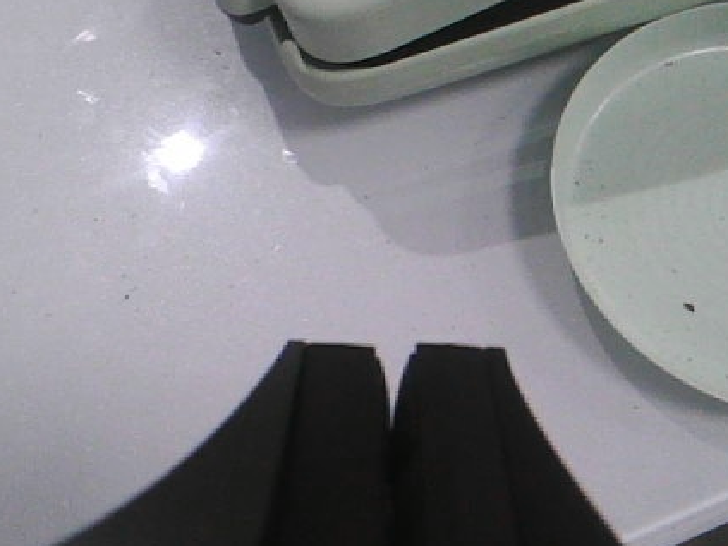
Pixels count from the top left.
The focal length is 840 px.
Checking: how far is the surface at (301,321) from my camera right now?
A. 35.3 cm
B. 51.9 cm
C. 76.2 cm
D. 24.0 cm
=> A.
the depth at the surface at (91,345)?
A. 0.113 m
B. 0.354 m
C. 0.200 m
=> B.
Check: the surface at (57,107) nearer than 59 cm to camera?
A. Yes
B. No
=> A.
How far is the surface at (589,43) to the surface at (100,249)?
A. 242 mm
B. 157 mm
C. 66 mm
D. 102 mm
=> A.
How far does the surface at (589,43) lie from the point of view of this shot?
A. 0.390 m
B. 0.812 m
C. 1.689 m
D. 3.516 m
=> A.
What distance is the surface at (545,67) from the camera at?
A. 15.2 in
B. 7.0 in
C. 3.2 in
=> A.
